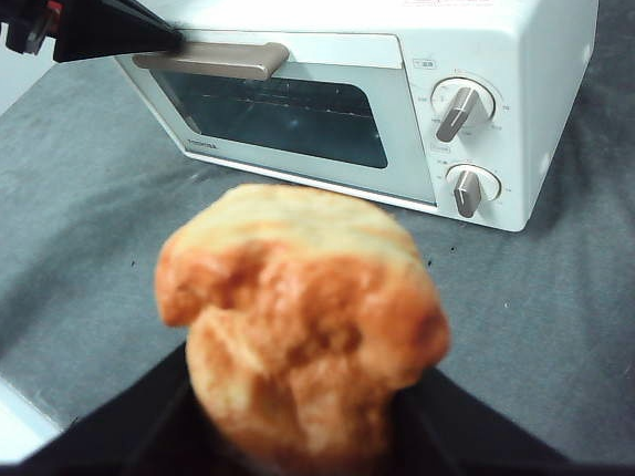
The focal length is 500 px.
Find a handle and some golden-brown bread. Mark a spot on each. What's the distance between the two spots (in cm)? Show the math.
Handle: pixel (215, 58), depth ≈ 34.6 cm
Golden-brown bread: pixel (302, 320), depth ≈ 7.7 cm
Offset across the image ≈ 13.3 cm
Depth offset = 34.6 - 7.7 = 26.9 cm
Distance = √(offset across the image² + depth offset²) = √(13.3² + 26.9²) = 30.0 cm
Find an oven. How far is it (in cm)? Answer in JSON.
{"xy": [392, 88], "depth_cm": 31.1}
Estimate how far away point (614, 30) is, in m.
0.485
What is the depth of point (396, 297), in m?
0.079
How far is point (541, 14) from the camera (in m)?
0.258
